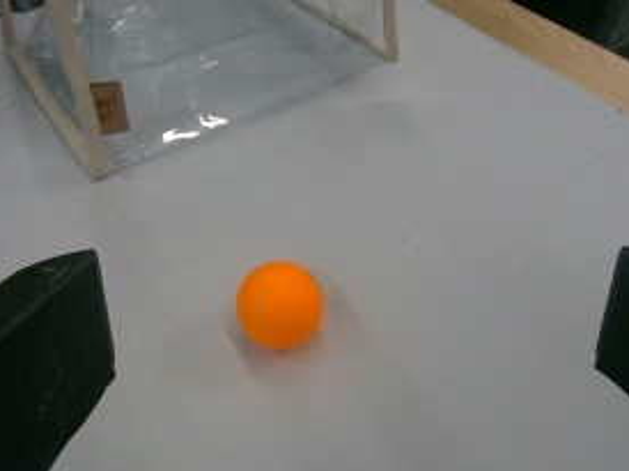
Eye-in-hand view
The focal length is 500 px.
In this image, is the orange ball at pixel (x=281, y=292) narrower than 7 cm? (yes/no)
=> yes
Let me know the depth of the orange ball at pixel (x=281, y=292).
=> about 22 cm
